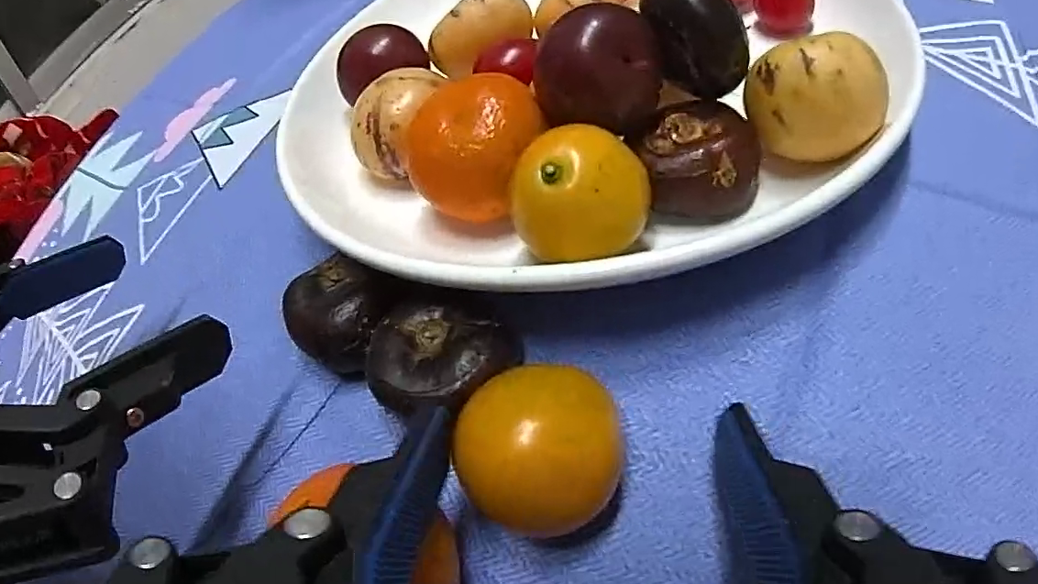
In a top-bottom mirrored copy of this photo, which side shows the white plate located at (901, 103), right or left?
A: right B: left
A
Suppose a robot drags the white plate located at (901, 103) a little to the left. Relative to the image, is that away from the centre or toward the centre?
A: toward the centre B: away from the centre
A
